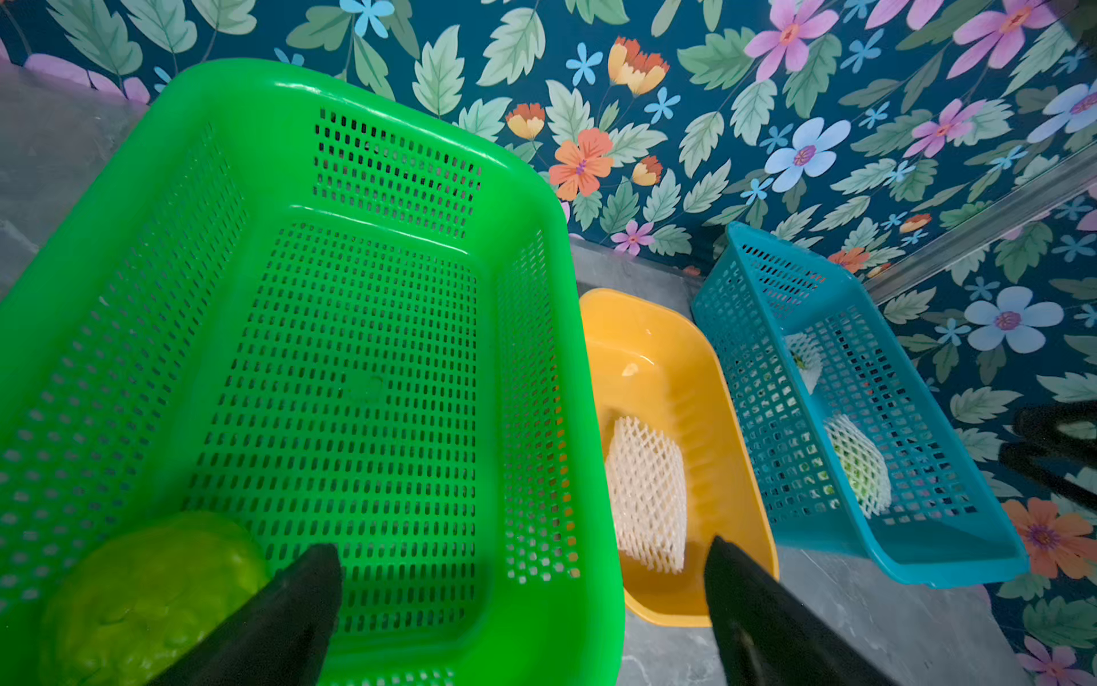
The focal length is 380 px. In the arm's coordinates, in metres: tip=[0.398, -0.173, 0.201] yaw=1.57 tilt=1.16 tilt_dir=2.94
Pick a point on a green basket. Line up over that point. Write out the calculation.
Green basket: pixel (386, 178)
Going straight down, the gripper lands at: (401, 615)
Error right in the picture ≈ -0.080 m
Error up in the picture ≈ 0.282 m
Picture right, in the arm's axes = (cos(yaw), sin(yaw)) = (cos(1.57), sin(1.57)) = (0.001, 1.000)
Picture up, in the arm's axes = (-sin(yaw), cos(yaw)) = (-1.000, 0.001)
Move = error right × picture right + error up × picture up = -0.080 × (0.001, 1.000) + 0.282 × (-1.000, 0.001) = (-0.282, -0.080) m
Goal = tip + move = (0.398, -0.173) + (-0.282, -0.080) = (0.116, -0.253) m
Distance to move = √((-0.282)² + (-0.080)²) = 0.293 m
Lined up before moving (within 0.02 m)? 0.293 ≥ 0.02, so no
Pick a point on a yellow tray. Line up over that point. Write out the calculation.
Yellow tray: pixel (653, 332)
Going straight down, the gripper lands at: (401, 615)
Error right in the picture ≈ 0.200 m
Error up in the picture ≈ 0.232 m
Picture right, in the arm's axes = (cos(yaw), sin(yaw)) = (cos(1.57), sin(1.57)) = (0.001, 1.000)
Picture up, in the arm's axes = (-sin(yaw), cos(yaw)) = (-1.000, 0.001)
Move = error right × picture right + error up × picture up = 0.200 × (0.001, 1.000) + 0.232 × (-1.000, 0.001) = (-0.232, 0.200) m
Goal = tip + move = (0.398, -0.173) + (-0.232, 0.200) = (0.166, 0.027) m
Distance to move = √((-0.232)² + 0.200²) = 0.306 m
Lined up before moving (within 0.02 m)? 0.306 ≥ 0.02, so no
